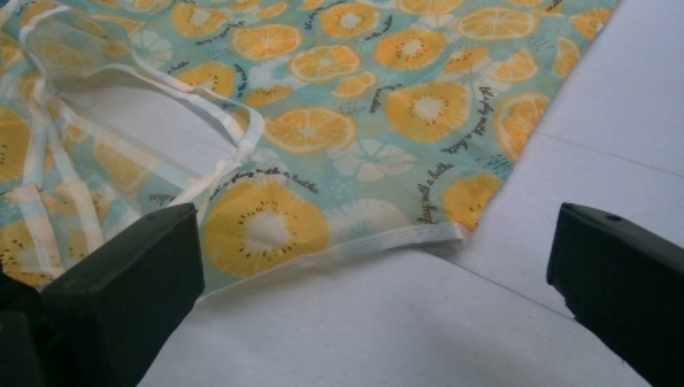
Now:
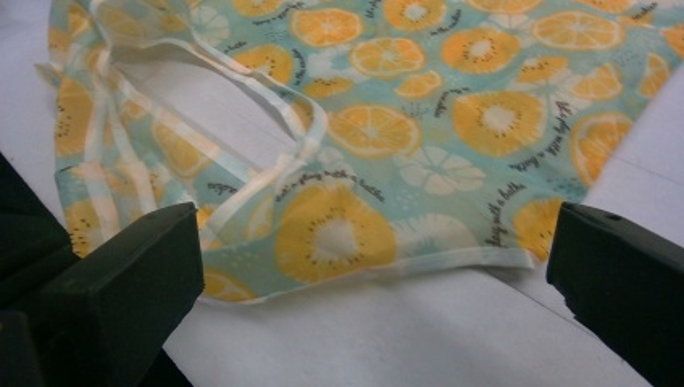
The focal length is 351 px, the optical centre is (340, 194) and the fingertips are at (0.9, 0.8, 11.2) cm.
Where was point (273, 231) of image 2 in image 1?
[203, 227]
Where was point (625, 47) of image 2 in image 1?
[538, 34]
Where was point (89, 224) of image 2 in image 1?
[22, 245]
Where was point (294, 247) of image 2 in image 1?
[226, 241]
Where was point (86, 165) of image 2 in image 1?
[21, 189]
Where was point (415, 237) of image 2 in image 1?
[348, 223]
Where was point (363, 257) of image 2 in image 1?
[296, 245]
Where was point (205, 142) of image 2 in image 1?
[145, 156]
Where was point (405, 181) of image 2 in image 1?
[338, 172]
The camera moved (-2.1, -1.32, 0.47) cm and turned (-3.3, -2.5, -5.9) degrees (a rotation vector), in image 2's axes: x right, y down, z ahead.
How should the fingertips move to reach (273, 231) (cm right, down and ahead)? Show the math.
Match in image 1: (203, 227)
Lens distortion: small
Corrected for the turn = (203, 227) rotated by (3.3, 2.5, 5.9) degrees = (219, 193)
Parallax in x = 219 − 273 = -54 px
Pixels from centre = 219 − 340 = -121 px
Depth = (focal length × move right − pixels from centre × move ahead) / parallax = (351 × (-2.1) − (-121) × 0.47) / (-54) = (-737.1 − (-56.87)) / (-54) = -680.23 / (-54) = 12.6 cm
Right of the camera = (x − centre x) × depth / focal length = (273 − 340) × 12.6 / 351 = -2.4 cm
Down from the camera = (y − centre y) × depth / focal length = (231 − 194) × 12.6 / 351 = 1.3 cm
From the fingertips = (right, down, depth) − fingertips = (-2.4, 1.3, 12.6) − (0.9, 0.8, 11.2) = (-3.3, 0.5, 1.4) cm
If I closed now, would that point be between the fingertips? maybe
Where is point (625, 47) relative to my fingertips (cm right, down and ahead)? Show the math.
Match in image 1: (538, 34)
Lens distortion: small
Corrected for the turn = (538, 34) rotated by (3.3, 2.5, 5.9) degrees = (582, 28)
Parallax in x = 582 − 625 = -43 px
Pixels from centre = 582 − 340 = 242 px
Depth = (focal length × move right − pixels from centre × move ahead) / parallax = (351 × (-2.1) − 242 × 0.47) / (-43) = (-737.1 − 113.74) / (-43) = -850.84 / (-43) = 19.8 cm
Right of the camera ≈ 16.2 cm
Down from the camera ≈ -8.4 cm
From the fingertips = (right, down, depth) − fingertips = (16.2, -8.4, 19.8) − (0.9, 0.8, 11.2) = (15.3, -9.2, 8.6) cm
If I closed now, would that point be between the fingertips? no
